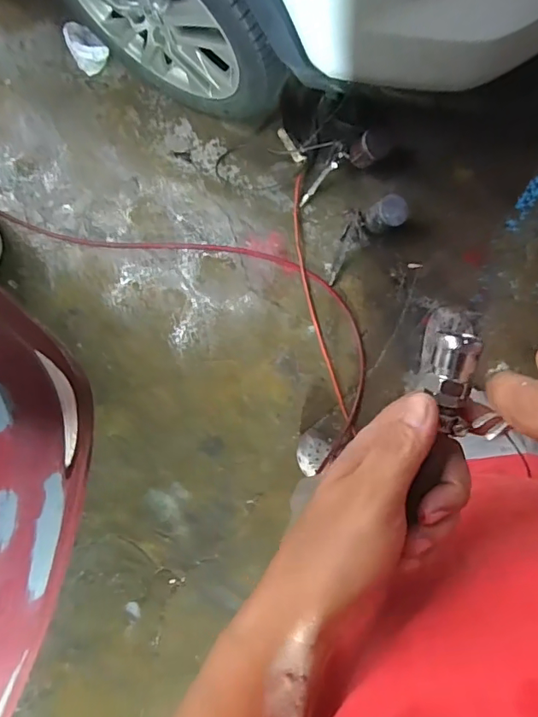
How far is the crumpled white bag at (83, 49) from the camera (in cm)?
153.3
